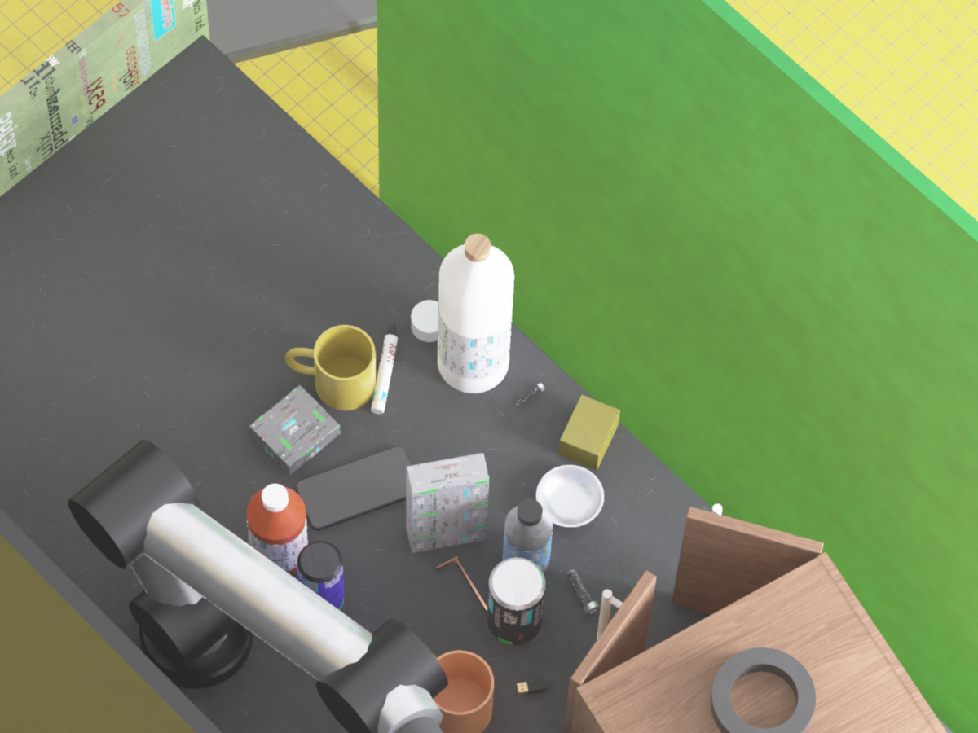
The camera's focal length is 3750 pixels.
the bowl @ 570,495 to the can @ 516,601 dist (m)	0.2
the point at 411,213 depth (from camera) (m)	5.7
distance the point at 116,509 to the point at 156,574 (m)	0.1
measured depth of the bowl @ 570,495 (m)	4.5
